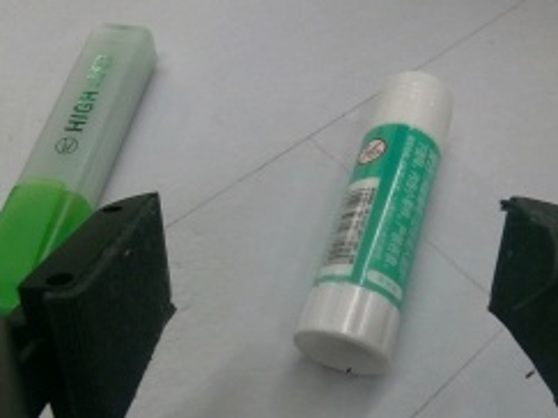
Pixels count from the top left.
teleop here, will the green-and-white glue stick fit between the pads at 1cm open? Answer yes or no. Answer: no
Depth of the green highlighter from the viewer? Answer: Somewhere near 15.6cm.
what depth is the green-and-white glue stick at Answer: Close to 13.1cm.
How far off is the green highlighter at pixel (70,148) from the green-and-white glue stick at pixel (380,226)? Answer: 10.0cm
